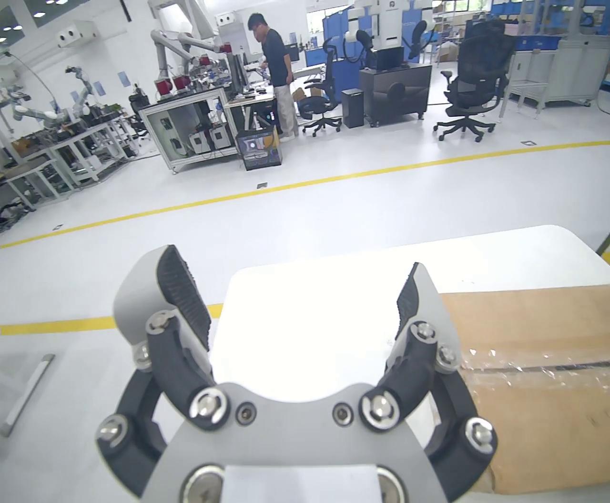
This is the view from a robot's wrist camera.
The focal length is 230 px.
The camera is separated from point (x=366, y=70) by 3099 mm.
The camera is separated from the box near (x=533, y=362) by 259 mm.
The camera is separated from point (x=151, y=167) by 3799 mm.
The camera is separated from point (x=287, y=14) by 4323 mm.
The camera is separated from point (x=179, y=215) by 2372 mm.
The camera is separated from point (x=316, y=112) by 3360 mm.
